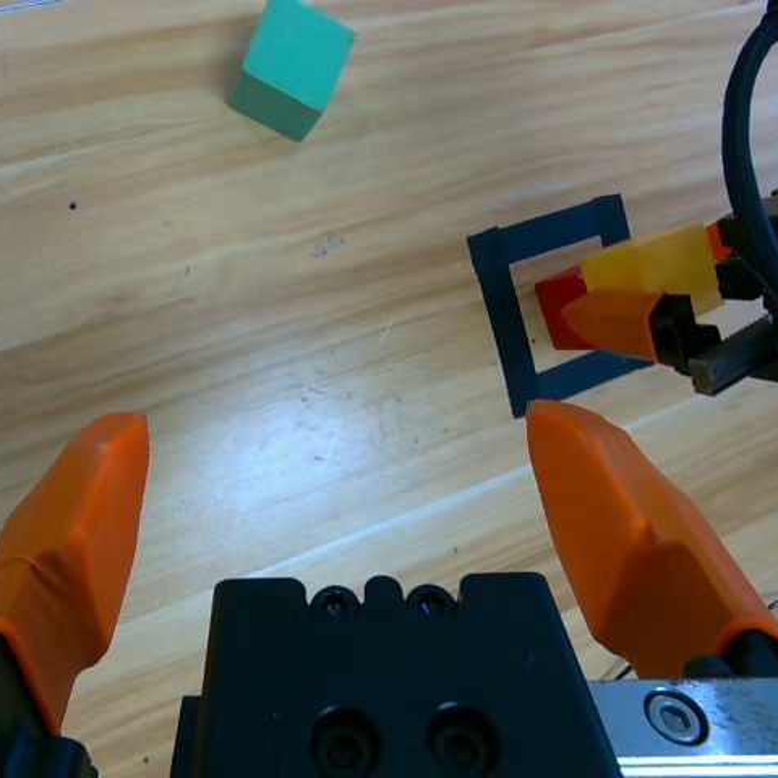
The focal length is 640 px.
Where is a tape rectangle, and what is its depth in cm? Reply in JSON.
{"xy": [503, 323], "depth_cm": 34.8}
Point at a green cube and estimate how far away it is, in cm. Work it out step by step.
Pixel: (292, 67)
Edge pixels: (248, 50), (336, 86)
Size in the image = sqrt((336 - 248)^2 + (86 - 50)^2) = 95 px
True size: about 4.0 cm
Distance = focal length * true size / size in the image = 640 * 4.0 / 95 = 26.9 cm
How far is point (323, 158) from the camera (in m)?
0.319
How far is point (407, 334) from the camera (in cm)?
33.4
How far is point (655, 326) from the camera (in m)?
0.254
